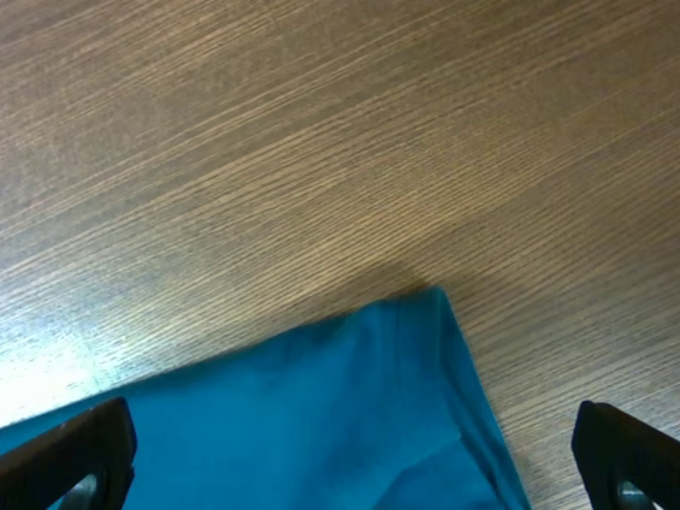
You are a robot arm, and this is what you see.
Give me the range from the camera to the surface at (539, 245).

About 22.4 cm

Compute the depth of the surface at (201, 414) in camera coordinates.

About 23.8 cm

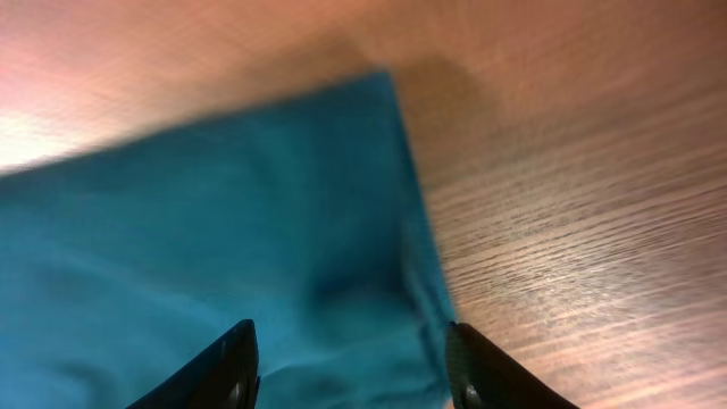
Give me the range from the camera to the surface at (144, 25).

About 12.5 cm

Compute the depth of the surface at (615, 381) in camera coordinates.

About 15.3 cm

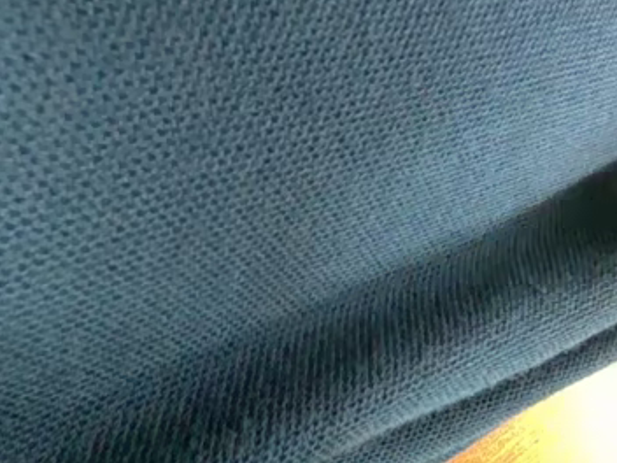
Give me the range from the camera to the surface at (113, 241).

About 6.0 cm

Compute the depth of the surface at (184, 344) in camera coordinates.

About 7.2 cm

